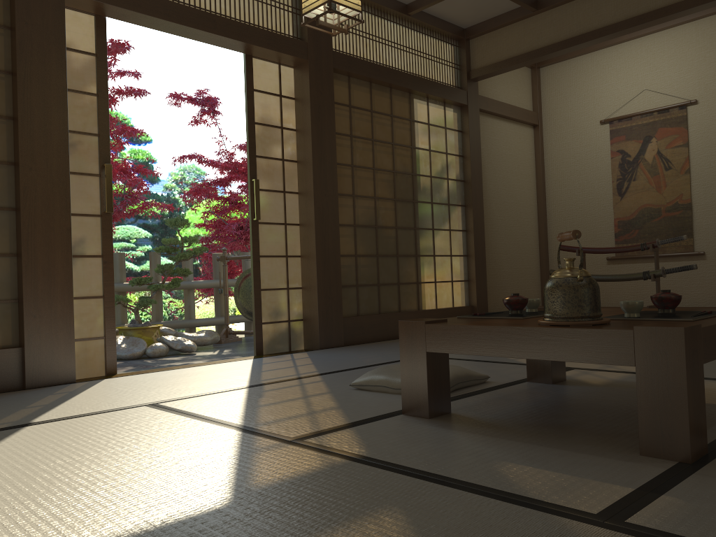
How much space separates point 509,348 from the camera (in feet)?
6.47

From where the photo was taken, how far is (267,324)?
4.64m

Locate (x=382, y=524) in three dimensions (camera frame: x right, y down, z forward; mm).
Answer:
(51, 526, 1277)

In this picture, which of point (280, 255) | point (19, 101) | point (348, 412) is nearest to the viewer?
point (348, 412)

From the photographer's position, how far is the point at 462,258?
6.16 metres

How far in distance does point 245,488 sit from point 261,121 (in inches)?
141

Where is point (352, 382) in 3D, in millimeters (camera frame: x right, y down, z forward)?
(-25, 535, 2902)

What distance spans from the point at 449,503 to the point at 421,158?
469cm

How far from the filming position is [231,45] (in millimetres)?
4413

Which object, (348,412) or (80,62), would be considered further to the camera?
(80,62)

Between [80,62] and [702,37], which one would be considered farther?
[702,37]

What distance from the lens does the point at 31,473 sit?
1.74 meters

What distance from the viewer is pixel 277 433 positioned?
2.10 m

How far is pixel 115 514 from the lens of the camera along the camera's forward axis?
54.7 inches

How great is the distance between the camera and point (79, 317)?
12.2 ft

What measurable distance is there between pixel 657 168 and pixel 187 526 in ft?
20.2

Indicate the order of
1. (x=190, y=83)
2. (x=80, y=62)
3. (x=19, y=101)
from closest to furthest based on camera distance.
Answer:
(x=19, y=101)
(x=80, y=62)
(x=190, y=83)

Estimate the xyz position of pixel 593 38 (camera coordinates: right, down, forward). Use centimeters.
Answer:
(201, -195, 527)

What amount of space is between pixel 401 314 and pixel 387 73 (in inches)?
82.8

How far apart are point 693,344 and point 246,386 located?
6.89ft

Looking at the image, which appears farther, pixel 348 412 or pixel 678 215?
pixel 678 215

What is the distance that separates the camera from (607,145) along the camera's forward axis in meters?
6.62

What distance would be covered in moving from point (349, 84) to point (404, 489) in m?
4.24
